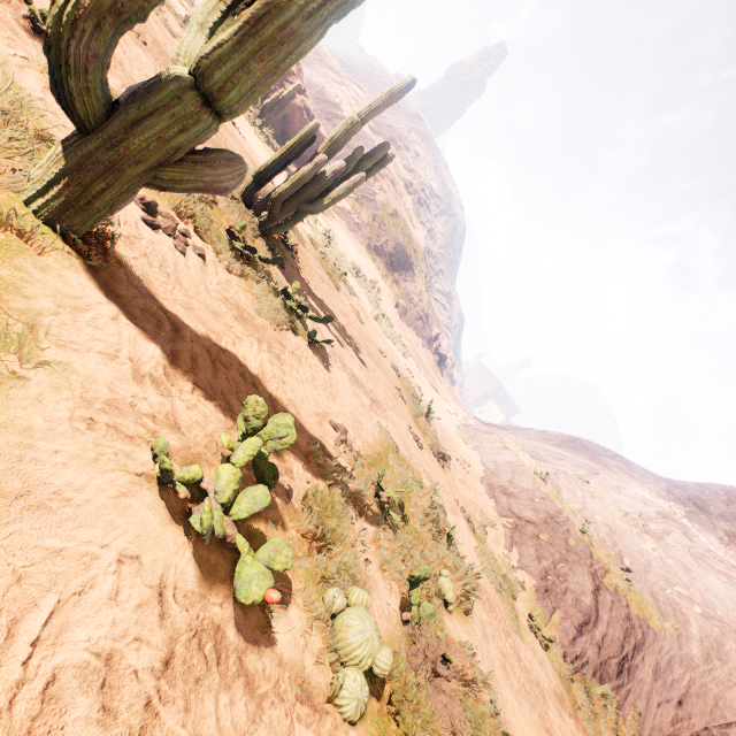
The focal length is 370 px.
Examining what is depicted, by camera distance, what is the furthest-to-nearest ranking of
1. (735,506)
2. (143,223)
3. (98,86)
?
(735,506), (143,223), (98,86)

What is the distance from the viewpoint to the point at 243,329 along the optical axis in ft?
13.3

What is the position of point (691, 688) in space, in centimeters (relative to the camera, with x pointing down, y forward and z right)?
(1000, 1149, 1011)

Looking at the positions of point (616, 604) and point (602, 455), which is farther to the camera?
point (602, 455)

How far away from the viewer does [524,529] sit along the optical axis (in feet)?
40.2

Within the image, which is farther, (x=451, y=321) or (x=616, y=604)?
(x=451, y=321)

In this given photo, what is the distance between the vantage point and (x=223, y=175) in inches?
97.5

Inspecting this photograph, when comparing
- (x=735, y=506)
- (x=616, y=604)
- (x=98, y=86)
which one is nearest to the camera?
(x=98, y=86)

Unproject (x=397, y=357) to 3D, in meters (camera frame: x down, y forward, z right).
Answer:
(-0.50, 16.70, 1.33)

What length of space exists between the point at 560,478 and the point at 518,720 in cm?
1734

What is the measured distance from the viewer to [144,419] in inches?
81.2

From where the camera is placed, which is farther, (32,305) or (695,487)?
(695,487)

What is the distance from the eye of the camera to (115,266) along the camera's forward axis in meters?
2.64

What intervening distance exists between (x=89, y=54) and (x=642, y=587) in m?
19.2

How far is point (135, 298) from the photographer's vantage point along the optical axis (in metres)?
2.63

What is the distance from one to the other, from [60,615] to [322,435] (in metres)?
3.19

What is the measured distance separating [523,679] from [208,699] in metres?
6.60

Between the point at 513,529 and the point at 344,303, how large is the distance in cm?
917

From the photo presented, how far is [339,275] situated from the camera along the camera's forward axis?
1414 centimetres

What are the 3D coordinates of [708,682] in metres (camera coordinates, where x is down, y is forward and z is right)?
(10.06, 11.77, 10.91)

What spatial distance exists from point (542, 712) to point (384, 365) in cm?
861

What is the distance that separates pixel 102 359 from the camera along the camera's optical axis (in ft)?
6.72

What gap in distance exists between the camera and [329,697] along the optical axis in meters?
2.02
